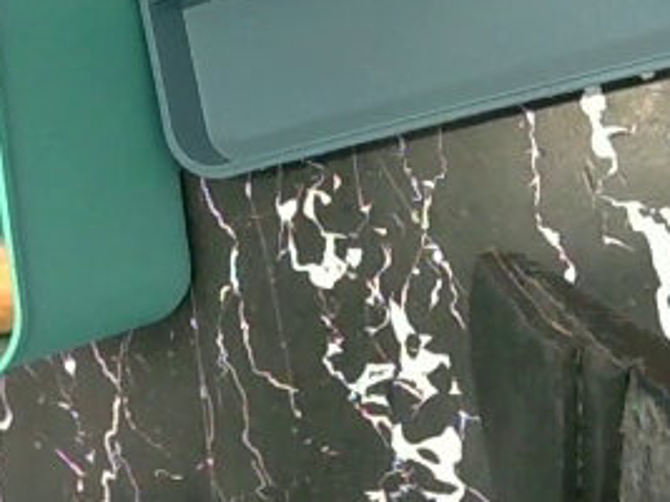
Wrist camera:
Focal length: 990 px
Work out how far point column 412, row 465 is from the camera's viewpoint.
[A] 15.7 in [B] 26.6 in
A
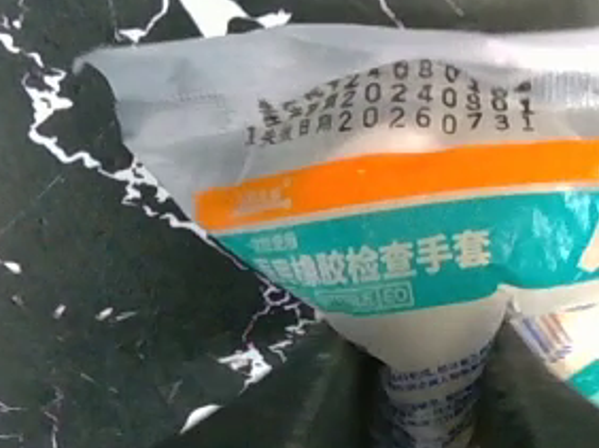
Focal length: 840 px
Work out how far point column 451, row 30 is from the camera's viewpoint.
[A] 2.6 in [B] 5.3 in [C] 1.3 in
B
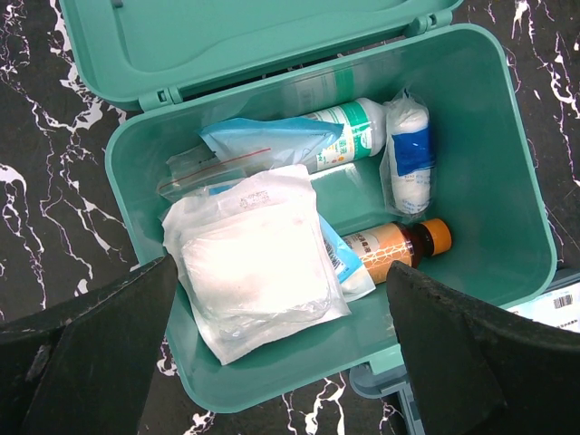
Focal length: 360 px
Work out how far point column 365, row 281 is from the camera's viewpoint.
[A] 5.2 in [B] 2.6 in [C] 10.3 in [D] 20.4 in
C
